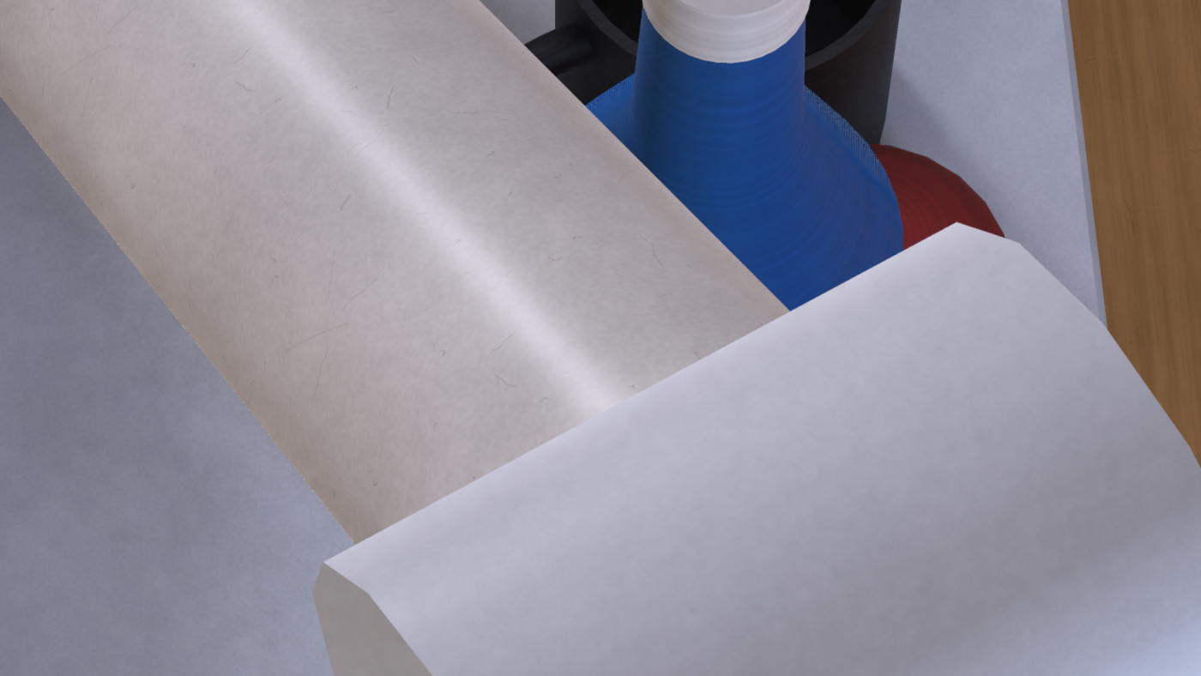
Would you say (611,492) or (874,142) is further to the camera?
(874,142)

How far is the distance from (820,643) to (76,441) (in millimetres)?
652

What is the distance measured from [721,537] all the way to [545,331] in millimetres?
55

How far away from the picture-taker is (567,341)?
55.0 centimetres

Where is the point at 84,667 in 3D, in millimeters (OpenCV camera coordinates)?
(-117, 75, 1112)

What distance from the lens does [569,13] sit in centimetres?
111.0

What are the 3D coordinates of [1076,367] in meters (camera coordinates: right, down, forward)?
(0.050, 0.003, 0.514)

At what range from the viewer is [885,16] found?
3.614ft

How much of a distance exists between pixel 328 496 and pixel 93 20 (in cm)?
8.9

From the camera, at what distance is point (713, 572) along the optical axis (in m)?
0.504

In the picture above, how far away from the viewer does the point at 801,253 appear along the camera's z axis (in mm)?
917

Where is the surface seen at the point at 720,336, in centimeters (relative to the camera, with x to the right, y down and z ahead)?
(1.3, 0.0, 54.8)

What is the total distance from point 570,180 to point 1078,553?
0.320 feet

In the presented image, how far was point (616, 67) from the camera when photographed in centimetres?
110.2

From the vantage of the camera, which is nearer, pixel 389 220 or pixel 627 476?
pixel 627 476

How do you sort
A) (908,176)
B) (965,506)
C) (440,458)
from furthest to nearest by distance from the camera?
(908,176)
(440,458)
(965,506)

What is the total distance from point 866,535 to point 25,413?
654 mm

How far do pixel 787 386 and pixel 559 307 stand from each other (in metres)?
0.044

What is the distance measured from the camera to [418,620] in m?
0.506

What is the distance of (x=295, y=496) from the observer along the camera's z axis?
44.54 inches

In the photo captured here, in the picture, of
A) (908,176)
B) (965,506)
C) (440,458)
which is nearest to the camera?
(965,506)

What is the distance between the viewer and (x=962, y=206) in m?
1.101

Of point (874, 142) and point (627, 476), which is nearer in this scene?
point (627, 476)
